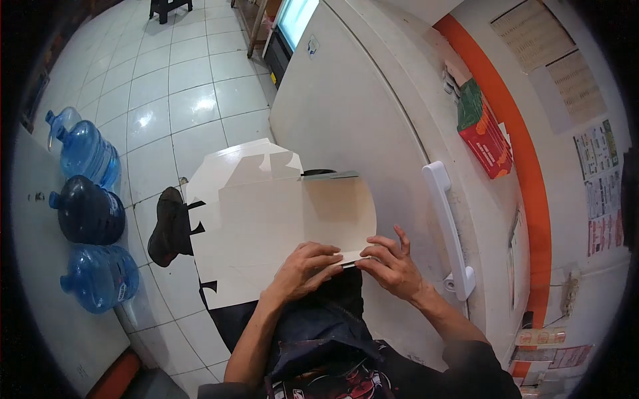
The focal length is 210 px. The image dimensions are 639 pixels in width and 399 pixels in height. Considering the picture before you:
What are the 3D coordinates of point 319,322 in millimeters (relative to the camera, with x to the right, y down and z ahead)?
(-9, 240, 348)

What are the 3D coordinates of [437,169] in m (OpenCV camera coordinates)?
(0.199, -0.053, 0.318)

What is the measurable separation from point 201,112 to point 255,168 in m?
0.855

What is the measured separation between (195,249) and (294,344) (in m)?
0.288

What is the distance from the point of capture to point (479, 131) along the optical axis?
0.309 meters

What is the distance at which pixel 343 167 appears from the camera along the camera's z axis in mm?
580

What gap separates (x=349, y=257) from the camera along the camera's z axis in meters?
0.389

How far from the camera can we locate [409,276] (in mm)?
318

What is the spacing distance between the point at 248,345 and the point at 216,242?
0.221 m

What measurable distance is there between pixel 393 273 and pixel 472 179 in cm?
24.6

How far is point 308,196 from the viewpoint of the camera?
1.361 ft

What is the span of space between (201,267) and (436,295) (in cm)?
48.7

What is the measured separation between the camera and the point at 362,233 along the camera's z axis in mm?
430

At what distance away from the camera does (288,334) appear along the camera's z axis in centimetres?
32.6

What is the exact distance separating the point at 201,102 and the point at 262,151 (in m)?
0.893

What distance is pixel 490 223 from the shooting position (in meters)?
0.342

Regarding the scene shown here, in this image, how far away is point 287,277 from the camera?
1.099ft

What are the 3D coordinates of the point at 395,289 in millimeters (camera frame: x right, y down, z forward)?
(122, 155, 314)
